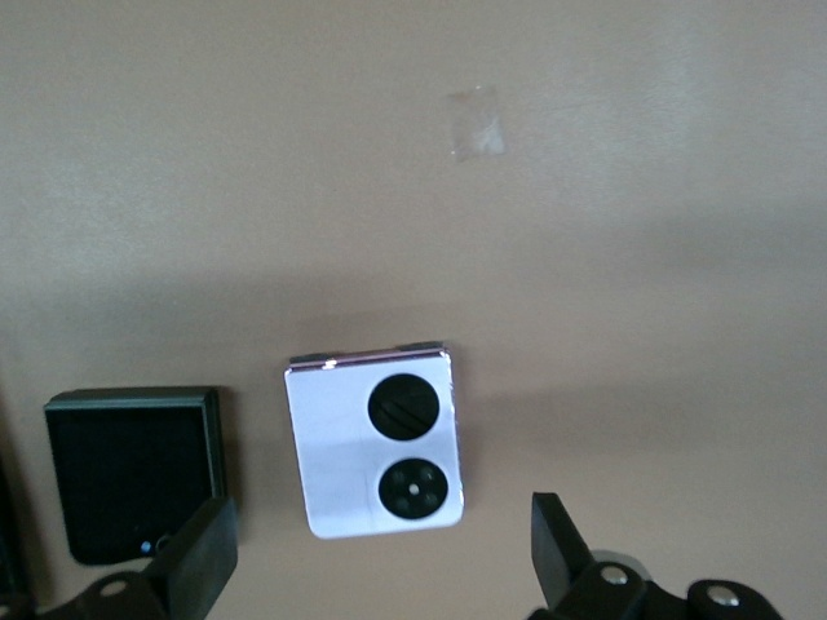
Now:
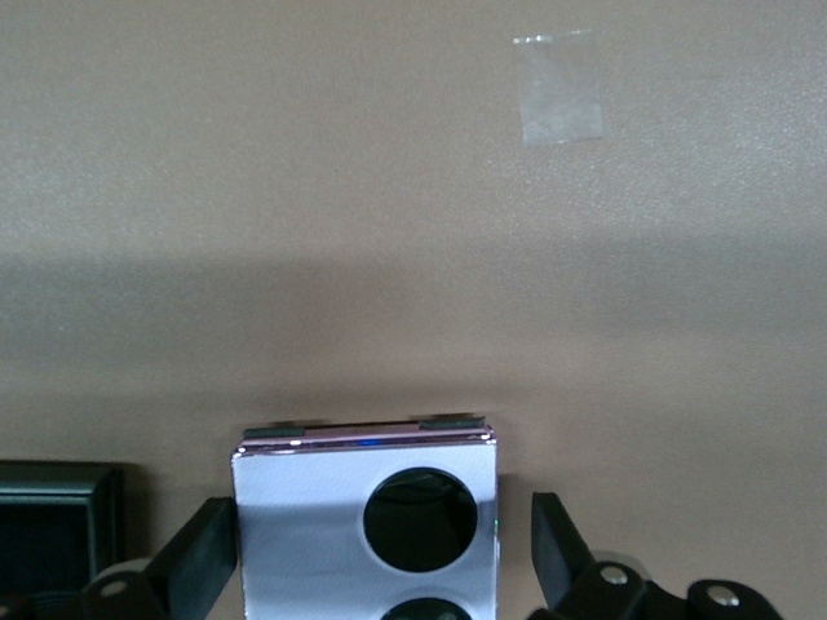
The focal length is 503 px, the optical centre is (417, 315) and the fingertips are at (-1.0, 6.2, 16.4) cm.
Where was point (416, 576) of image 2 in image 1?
[404, 444]
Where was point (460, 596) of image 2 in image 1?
[434, 456]
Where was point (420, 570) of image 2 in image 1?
[406, 439]
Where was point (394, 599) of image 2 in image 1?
[391, 460]
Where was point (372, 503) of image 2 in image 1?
[372, 397]
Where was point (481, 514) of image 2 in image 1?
[442, 402]
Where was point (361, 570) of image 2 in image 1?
[368, 442]
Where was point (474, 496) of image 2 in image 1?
[436, 390]
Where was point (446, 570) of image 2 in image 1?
[423, 439]
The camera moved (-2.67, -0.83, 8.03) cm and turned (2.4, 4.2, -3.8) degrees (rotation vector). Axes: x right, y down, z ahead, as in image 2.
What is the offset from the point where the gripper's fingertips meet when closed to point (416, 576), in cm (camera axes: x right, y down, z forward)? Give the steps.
Same point in image 1: (404, 444)
Lens distortion: small
Corrected for the turn = (404, 444) rotated by (-2.4, -4.2, 3.8) degrees = (357, 465)
Disparity in y = 465 − 576 = -111 px
Pixels from centre = 465 − 315 = 150 px
Depth = (focal length × move down − pixels from centre × move ahead) / disparity = (503 × (-0.83) − 150 × 8.03) / (-111) = (-417.49 − 1204.5) / (-111) = -1621.99 / (-111) = 14.6 cm
Right of the camera = (x − centre x) × depth / focal length = (416 − 417) × 14.6 / 503 = 0.0 cm
Down from the camera = (y − centre y) × depth / focal length = (576 − 315) × 14.6 / 503 = 7.6 cm
Offset = (right, down, depth) − fingertips = (0.0, 7.6, 14.6) − (-1.0, 6.2, 16.4) = (1.0, 1.4, -1.8) cm
Between the fingers? maybe
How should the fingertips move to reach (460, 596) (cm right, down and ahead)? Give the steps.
Same point in image 1: (434, 456)
Lens distortion: small
Corrected for the turn = (434, 456) rotated by (-2.4, -4.2, 3.8) degrees = (387, 479)
Disparity in y = 479 − 596 = -117 px
Pixels from centre = 479 − 315 = 164 px
Depth = (focal length × move down − pixels from centre × move ahead) / disparity = (503 × (-0.83) − 164 × 8.03) / (-117) = (-417.49 − 1316.92) / (-117) = -1734.41 / (-117) = 14.8 cm
Right of the camera = (x − centre x) × depth / focal length = (460 − 417) × 14.8 / 503 = 1.3 cm
Down from the camera = (y − centre y) × depth / focal length = (596 − 315) × 14.8 / 503 = 8.3 cm
Offset = (right, down, depth) − fingertips = (1.3, 8.3, 14.8) − (-1.0, 6.2, 16.4) = (2.3, 2.1, -1.6) cm
Between the fingers? no
